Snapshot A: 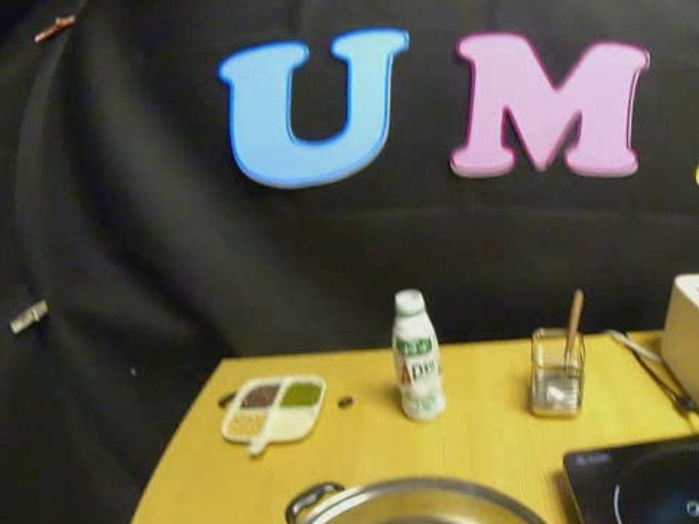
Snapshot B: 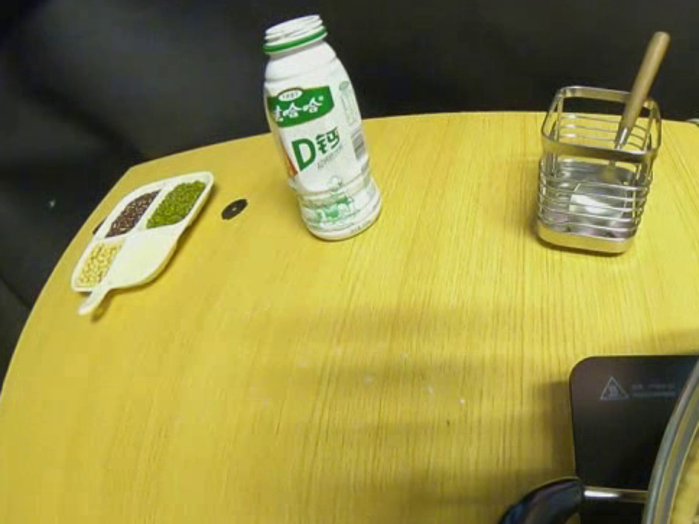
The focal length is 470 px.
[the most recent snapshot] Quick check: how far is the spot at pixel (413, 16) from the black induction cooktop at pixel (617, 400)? roughly 0.506 m
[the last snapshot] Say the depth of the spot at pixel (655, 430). roughly 0.146 m
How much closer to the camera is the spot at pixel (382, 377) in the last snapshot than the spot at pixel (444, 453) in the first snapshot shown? 0.276 m
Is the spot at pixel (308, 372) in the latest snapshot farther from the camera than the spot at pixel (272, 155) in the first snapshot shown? no
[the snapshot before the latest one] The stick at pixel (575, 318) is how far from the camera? roughly 0.616 m
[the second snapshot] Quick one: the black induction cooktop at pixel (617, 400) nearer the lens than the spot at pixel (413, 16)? yes
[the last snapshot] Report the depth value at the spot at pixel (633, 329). roughly 0.238 m
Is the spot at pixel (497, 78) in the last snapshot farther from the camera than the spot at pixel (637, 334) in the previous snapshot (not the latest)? no
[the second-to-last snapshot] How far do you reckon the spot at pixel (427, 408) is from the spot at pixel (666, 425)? roughly 0.347 m
